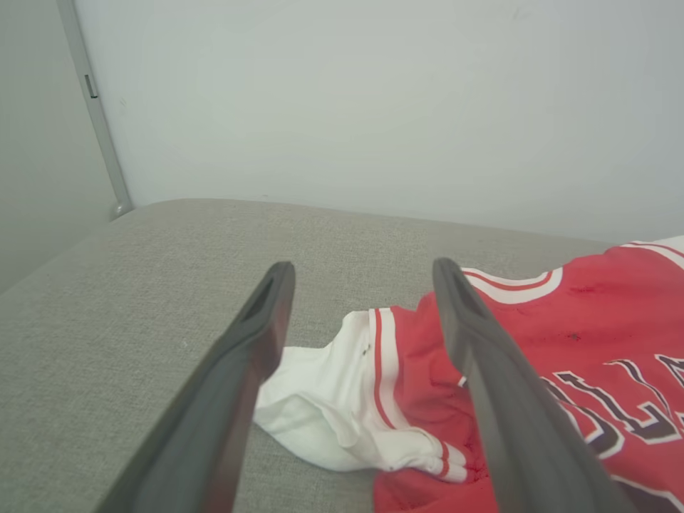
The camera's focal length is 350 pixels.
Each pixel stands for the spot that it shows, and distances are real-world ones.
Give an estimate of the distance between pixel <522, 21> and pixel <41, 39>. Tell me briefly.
approx 67.2 cm

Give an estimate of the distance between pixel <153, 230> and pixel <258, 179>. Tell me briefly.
approx 27.1 cm

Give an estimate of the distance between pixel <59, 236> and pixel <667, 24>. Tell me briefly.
approx 95.6 cm

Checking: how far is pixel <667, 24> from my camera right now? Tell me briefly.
It's roughly 40.8 cm from the lens.

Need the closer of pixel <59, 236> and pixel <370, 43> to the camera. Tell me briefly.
Pixel <370, 43>, by the look of it.

